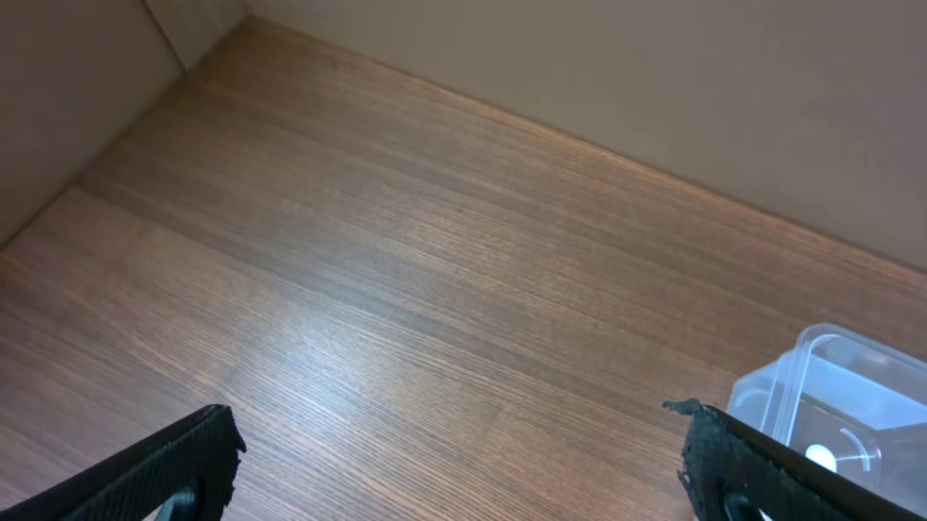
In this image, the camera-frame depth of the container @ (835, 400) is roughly 353 mm.
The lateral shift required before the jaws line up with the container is 281 mm to the right.
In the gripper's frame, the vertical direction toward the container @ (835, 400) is down.
